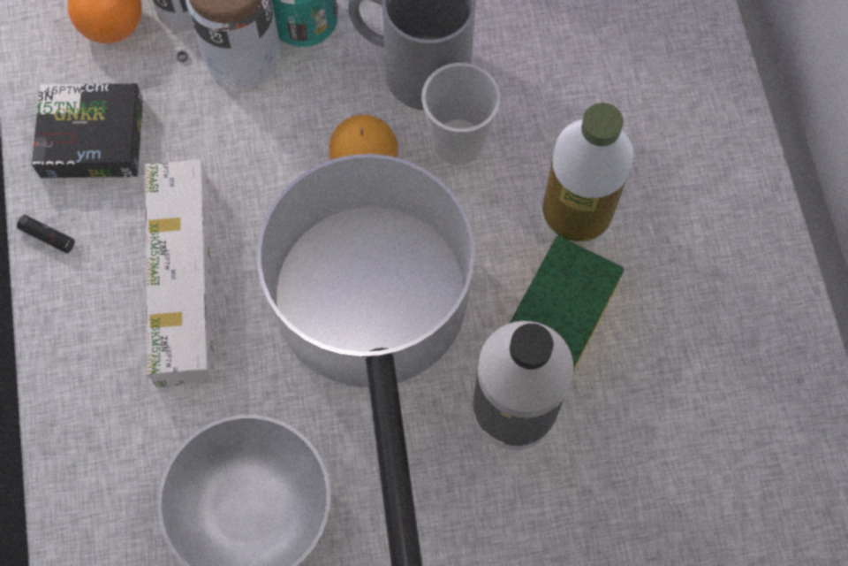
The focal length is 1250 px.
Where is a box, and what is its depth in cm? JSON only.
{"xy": [87, 131], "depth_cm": 108.6}
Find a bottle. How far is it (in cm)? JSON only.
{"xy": [587, 176], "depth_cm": 95.9}
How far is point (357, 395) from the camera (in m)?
1.03
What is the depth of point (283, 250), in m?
1.05
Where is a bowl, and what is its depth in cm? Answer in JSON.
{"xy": [244, 495], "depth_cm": 99.7}
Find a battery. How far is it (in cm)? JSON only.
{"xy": [46, 233], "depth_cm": 106.7}
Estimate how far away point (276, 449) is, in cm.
100.3
